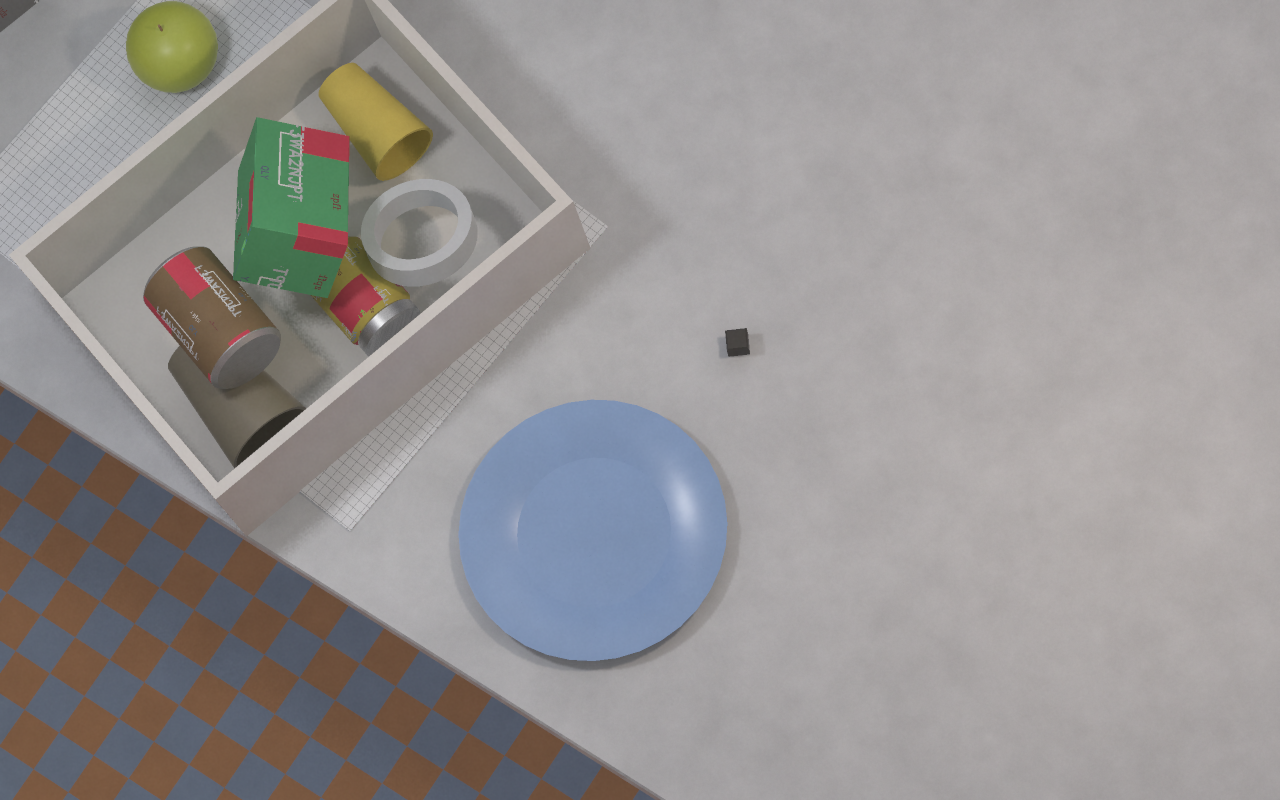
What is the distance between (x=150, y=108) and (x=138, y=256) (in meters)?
0.145

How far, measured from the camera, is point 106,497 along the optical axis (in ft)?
12.831

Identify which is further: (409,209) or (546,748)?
(546,748)

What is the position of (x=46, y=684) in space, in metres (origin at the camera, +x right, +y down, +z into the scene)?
(-0.646, 0.310, 3.854)

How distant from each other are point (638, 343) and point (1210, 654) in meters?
0.571

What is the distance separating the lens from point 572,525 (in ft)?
10.148

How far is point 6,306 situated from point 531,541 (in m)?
0.540

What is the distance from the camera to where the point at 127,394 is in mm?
3053

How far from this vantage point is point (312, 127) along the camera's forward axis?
323.6 cm

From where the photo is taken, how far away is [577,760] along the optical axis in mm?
3761

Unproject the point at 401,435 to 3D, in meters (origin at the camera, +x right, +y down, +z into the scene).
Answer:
(-0.211, 0.031, 3.138)

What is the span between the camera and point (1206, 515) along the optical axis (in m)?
3.036

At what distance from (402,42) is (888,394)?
0.537 meters

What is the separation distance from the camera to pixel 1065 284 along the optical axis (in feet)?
10.211

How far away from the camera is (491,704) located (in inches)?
149.23

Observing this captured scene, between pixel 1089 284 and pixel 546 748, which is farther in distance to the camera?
pixel 546 748
